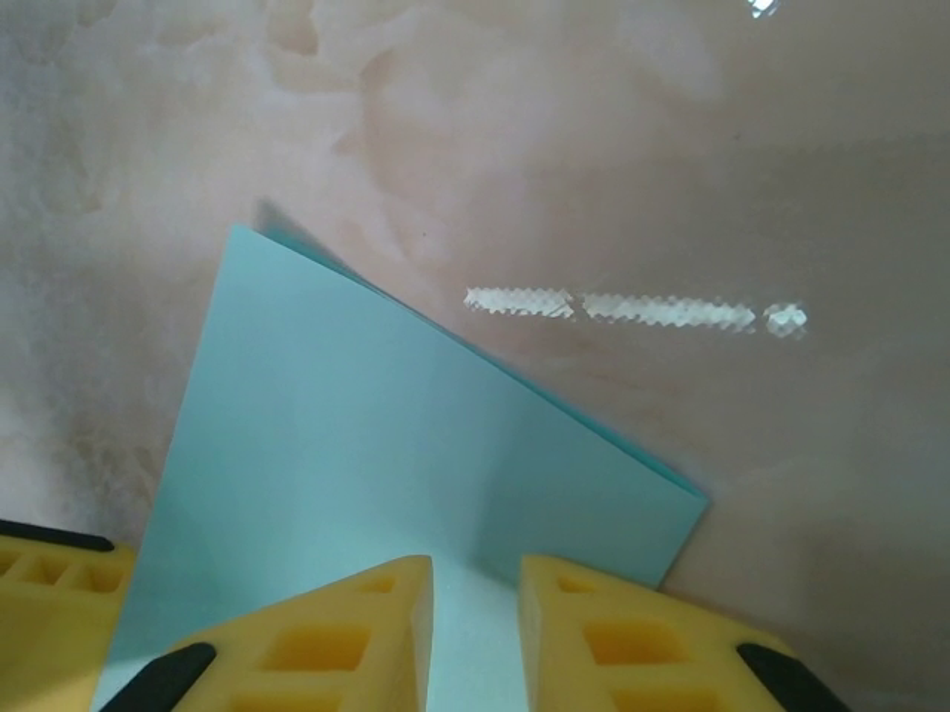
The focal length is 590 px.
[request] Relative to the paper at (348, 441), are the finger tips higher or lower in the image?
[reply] Lower
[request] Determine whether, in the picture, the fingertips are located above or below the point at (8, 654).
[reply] Above
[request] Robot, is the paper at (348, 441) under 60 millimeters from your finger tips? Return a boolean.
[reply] True
